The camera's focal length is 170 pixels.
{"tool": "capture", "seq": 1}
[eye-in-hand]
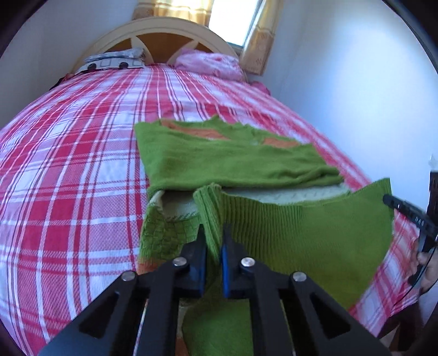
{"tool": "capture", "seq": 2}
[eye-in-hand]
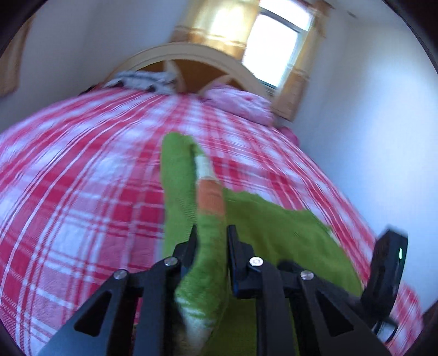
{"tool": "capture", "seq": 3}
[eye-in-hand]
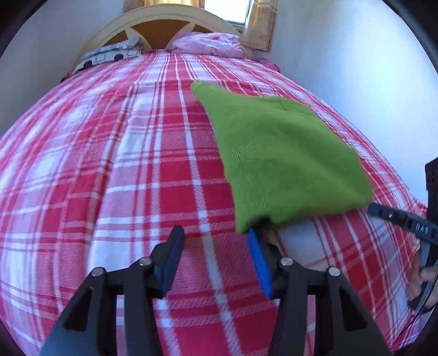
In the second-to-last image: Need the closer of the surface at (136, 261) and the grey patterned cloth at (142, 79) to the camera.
the surface at (136, 261)

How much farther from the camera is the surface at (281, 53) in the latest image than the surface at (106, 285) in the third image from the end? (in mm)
1261 mm

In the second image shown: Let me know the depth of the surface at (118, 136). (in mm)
~381 mm

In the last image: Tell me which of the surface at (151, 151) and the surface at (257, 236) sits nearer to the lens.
the surface at (257, 236)

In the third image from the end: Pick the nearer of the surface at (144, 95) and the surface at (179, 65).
the surface at (144, 95)

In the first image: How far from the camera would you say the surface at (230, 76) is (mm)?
~1135 mm

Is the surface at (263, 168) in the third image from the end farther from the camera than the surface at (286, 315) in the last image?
yes

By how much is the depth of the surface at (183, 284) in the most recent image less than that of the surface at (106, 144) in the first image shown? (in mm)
132 mm

